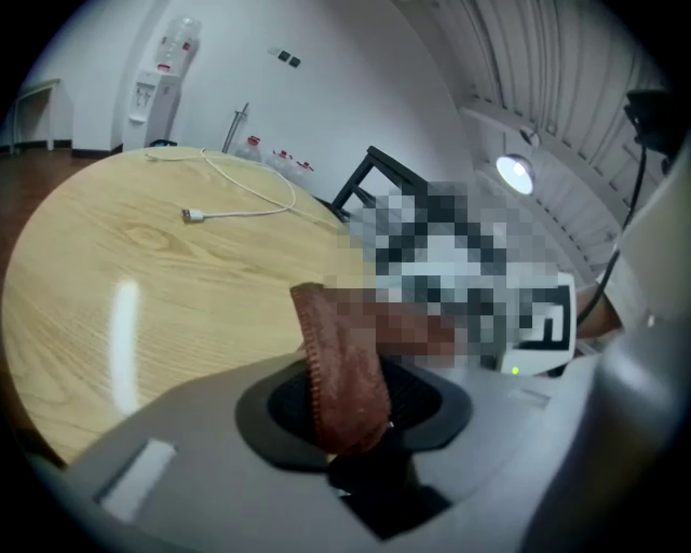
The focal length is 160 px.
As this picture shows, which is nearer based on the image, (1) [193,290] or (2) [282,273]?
(1) [193,290]

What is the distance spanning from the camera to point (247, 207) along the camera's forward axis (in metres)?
0.228

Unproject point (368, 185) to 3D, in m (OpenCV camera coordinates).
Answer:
(0.317, -1.077, 1.893)

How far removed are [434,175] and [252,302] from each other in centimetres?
282.9

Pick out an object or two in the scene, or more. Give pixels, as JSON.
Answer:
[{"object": "brown knitted cloth", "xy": [343, 373]}]

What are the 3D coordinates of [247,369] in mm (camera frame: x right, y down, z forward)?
(-51, 53, 71)

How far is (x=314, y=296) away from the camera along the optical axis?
104 mm

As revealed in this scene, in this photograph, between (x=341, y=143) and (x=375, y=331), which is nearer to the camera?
(x=375, y=331)

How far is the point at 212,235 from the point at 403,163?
230.6cm

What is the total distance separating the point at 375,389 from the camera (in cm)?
8.6

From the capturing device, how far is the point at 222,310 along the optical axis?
4.74 inches

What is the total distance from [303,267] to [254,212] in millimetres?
124

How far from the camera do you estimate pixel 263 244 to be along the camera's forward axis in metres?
0.203

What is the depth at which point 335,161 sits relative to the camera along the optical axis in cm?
156.8

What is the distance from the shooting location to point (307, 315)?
3.77 inches

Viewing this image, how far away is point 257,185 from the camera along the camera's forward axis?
0.289 meters

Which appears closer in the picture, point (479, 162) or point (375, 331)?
point (375, 331)

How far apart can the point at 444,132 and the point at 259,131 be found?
7.075 ft
